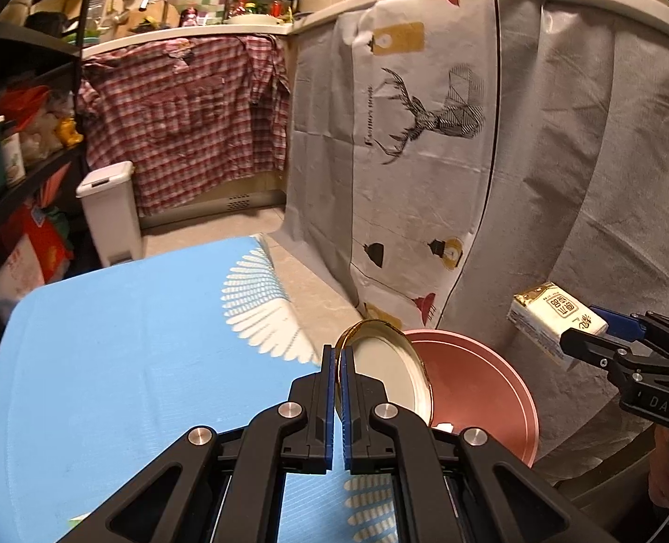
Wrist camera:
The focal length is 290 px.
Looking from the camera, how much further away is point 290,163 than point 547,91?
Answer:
31.6 inches.
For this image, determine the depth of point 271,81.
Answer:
35.3 inches.
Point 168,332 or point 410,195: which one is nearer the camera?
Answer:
Point 168,332.
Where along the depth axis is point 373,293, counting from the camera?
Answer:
26.9 inches.
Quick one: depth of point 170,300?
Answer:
12.7 inches.
